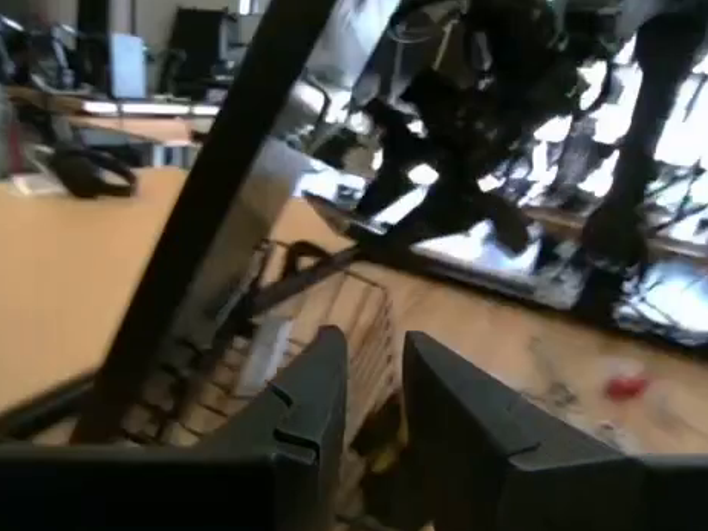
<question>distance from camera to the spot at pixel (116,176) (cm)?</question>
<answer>96.2 cm</answer>
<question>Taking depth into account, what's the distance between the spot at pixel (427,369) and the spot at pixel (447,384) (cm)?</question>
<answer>0.7 cm</answer>
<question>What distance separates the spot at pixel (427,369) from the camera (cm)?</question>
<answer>8.4 cm</answer>
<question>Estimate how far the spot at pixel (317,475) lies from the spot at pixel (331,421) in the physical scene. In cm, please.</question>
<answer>1.6 cm</answer>
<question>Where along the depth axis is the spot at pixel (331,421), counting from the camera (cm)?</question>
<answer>6.7 cm</answer>
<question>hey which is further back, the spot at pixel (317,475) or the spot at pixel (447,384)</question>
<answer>the spot at pixel (447,384)</answer>
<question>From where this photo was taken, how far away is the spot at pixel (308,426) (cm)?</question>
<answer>6.4 cm</answer>
